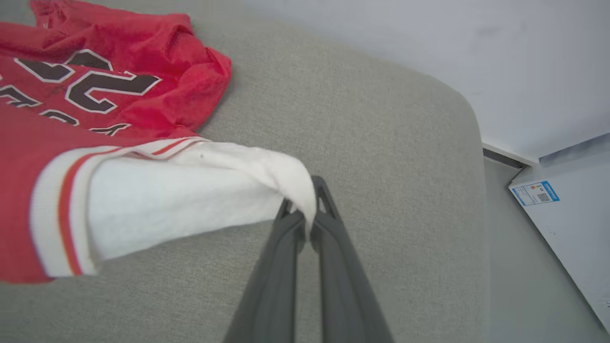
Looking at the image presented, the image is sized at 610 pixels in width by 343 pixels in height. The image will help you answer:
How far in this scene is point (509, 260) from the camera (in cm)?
69.5

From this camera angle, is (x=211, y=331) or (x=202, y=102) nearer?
(x=211, y=331)

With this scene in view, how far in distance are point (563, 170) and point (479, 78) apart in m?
0.419

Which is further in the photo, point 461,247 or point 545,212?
point 545,212

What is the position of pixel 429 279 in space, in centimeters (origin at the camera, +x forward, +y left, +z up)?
(26.2, -14.4, -12.9)

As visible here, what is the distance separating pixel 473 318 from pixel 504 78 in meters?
0.542

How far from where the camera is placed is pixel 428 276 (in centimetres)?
26.4

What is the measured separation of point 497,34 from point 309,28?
0.389 metres

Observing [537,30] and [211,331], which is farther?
[537,30]

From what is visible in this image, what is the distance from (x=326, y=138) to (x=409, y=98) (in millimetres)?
166

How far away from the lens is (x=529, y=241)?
2.408 ft

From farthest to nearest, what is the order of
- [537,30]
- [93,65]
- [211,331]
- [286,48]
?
[537,30] > [286,48] > [93,65] > [211,331]

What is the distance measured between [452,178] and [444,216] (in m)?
0.060

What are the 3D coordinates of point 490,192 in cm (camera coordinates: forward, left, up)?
(76.4, -62.6, -8.3)

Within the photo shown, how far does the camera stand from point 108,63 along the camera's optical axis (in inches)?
9.39

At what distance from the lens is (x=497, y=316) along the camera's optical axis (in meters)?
0.620

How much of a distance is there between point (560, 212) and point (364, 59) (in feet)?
2.632

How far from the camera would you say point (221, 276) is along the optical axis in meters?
0.218

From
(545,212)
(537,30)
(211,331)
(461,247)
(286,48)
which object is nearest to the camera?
(211,331)

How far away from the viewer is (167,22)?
250mm

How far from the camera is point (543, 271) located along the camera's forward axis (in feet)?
2.313

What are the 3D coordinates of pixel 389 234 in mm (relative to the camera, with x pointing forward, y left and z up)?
(267, -99, -76)

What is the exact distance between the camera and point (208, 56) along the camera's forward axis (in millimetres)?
265
